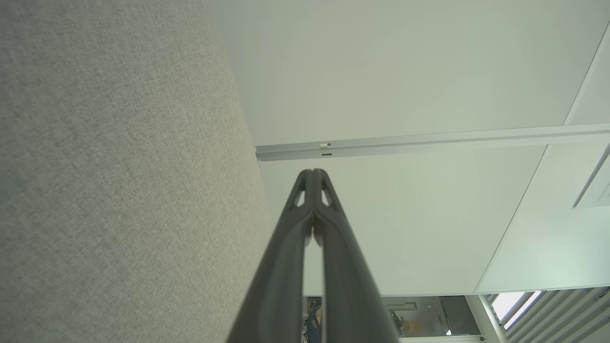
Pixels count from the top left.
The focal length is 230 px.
depth from camera for the spot at pixel <324, 116>
Answer in a sentence. Answer: Looking through the camera, the spot at pixel <324, 116> is about 28.6 inches away.
Work out which of the spot at pixel <356, 95> and the spot at pixel <235, 195> is closer to the camera. Answer in a sentence. Answer: In this photo, of the spot at pixel <356, 95> and the spot at pixel <235, 195>, the one closer to the camera is the spot at pixel <235, 195>.
From this vantage point, how far off is the spot at pixel <136, 301>? Answer in a sentence. Answer: The z-distance from the camera to the spot at pixel <136, 301> is 6.3 inches.
Need the closer of the spot at pixel <119, 273> and the spot at pixel <234, 35> to the camera. Answer in a sentence. Answer: Between the spot at pixel <119, 273> and the spot at pixel <234, 35>, the lens is nearest to the spot at pixel <119, 273>.
Find the distance between the spot at pixel <409, 97> and the camera. Answer in a sentence. Answer: The photo places the spot at pixel <409, 97> at a depth of 26.1 inches.
In three-dimensional space, how far apart are the spot at pixel <324, 116> and the spot at pixel <356, 95>? Answer in a sentence. Answer: As the crow flies, the spot at pixel <324, 116> to the spot at pixel <356, 95> is 4.5 inches.
Taking depth into account, what's the distance between the spot at pixel <409, 97> and the spot at pixel <235, 195>? Answer in a sentence. Answer: As the crow flies, the spot at pixel <409, 97> to the spot at pixel <235, 195> is 22.6 inches.
